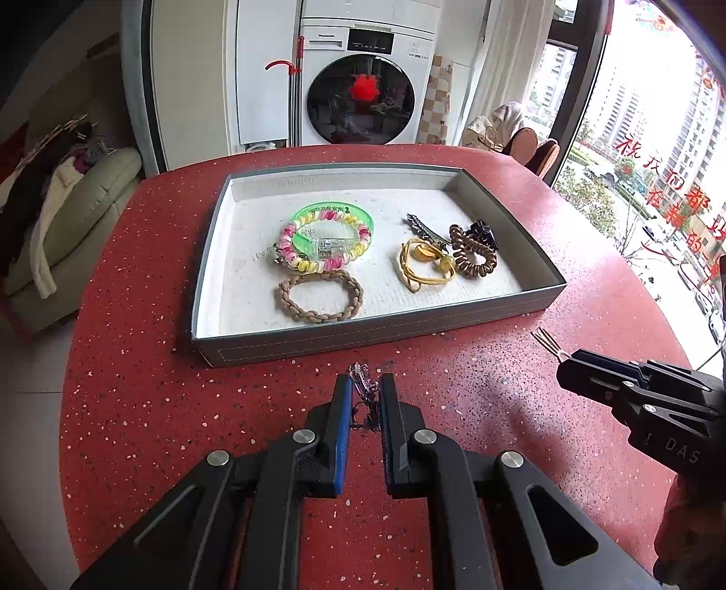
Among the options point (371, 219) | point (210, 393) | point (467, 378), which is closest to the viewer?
point (210, 393)

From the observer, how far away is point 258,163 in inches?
13.96

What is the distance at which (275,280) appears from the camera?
21.1 centimetres

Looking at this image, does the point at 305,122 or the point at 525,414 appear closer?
the point at 525,414

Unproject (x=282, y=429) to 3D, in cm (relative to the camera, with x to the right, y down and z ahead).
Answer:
(-4.8, 6.9, 14.8)

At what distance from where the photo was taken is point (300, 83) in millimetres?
744

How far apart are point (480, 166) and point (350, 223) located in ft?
1.193

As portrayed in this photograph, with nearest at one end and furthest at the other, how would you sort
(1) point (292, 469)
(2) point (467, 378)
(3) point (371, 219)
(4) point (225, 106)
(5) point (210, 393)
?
(1) point (292, 469), (5) point (210, 393), (2) point (467, 378), (3) point (371, 219), (4) point (225, 106)

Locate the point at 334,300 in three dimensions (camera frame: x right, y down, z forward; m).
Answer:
(-0.023, -0.007, 0.204)

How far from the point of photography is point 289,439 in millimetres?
76

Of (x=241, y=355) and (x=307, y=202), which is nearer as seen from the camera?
(x=241, y=355)

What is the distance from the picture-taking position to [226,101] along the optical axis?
25.82 inches

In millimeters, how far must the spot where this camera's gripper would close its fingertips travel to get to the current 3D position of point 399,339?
67

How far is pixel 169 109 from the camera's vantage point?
22.80 inches

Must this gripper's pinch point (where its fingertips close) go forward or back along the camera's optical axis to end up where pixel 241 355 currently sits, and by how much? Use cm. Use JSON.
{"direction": "forward", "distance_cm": 2.6}

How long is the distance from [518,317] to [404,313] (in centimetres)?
12.6

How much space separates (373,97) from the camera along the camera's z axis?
992 millimetres

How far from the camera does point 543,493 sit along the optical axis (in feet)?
0.164

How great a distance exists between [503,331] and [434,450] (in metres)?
0.168

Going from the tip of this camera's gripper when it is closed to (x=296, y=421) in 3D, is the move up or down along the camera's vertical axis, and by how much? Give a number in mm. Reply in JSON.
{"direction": "down", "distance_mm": 31}

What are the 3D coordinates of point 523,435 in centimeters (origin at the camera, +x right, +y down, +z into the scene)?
(10.8, 8.6, 15.6)

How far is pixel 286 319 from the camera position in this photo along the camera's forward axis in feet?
0.625

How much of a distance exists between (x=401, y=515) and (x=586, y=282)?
0.332 meters

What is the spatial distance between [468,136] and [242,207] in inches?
41.62

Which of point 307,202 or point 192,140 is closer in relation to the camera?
point 307,202

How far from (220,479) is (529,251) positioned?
29.6 cm

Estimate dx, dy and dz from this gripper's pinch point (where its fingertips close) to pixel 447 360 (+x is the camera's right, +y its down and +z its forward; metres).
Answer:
(0.058, 0.001, 0.058)
